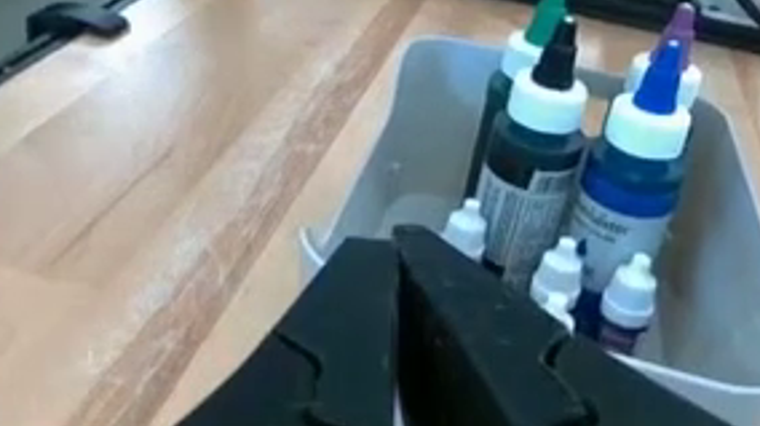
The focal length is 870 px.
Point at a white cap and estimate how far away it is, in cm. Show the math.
Location: (632, 293)
Edges: (630, 261), (630, 328)
Span in pixels = 328 − 261 = 67 px
Physical span ≈ 2.4 cm
Depth = focal length × physical span / span in pixels = 870 × 2.4 / 67 = 31.2 cm
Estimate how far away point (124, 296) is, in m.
0.33
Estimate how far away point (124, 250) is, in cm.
35.9
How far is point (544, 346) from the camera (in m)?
0.07
